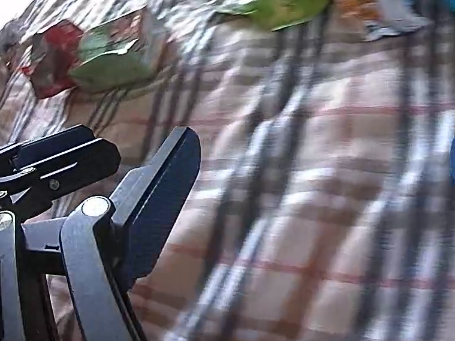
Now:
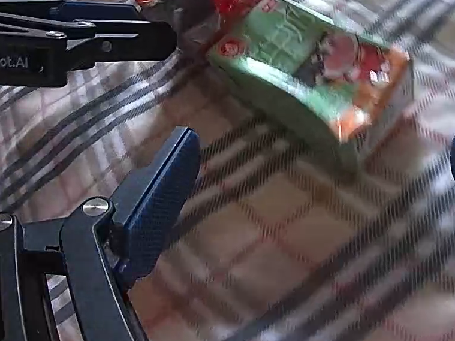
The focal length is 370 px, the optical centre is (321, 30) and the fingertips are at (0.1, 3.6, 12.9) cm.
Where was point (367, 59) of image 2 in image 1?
[130, 20]
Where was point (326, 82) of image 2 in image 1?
[118, 43]
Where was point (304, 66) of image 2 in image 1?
[107, 45]
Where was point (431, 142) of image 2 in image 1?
[182, 39]
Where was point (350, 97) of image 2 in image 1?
[129, 39]
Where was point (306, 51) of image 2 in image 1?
[107, 40]
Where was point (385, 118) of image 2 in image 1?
[153, 41]
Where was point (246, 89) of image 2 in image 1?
[93, 80]
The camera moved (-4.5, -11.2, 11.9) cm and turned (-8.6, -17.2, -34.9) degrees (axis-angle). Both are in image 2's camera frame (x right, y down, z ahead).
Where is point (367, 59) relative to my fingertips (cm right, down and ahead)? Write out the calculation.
In image 1: (130, 20)
Lens distortion: too large to triangulate
Depth ~ 14.2 cm
Right of the camera = (x - centre x) * depth / focal length = (367 - 321) * 14.2 / 370 = 1.8 cm
Down from the camera = (y - centre y) * depth / focal length = (59 - 30) * 14.2 / 370 = 1.1 cm
From the fingertips = (right, down, depth) - fingertips = (1.8, 1.1, 14.2) - (0.1, 3.6, 12.9) = (1.7, -2.5, 1.3) cm
If I closed now, would that point be between the fingertips? no
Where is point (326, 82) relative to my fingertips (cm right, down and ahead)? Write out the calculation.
In image 1: (118, 43)
Lens distortion: too large to triangulate
Depth ~ 13.9 cm
Right of the camera = (x - centre x) * depth / focal length = (326 - 321) * 13.9 / 370 = 0.2 cm
Down from the camera = (y - centre y) * depth / focal length = (82 - 30) * 13.9 / 370 = 2.0 cm
From the fingertips = (right, down, depth) - fingertips = (0.2, 2.0, 13.9) - (0.1, 3.6, 12.9) = (0.1, -1.6, 1.0) cm
If I closed now, would that point be between the fingertips? maybe
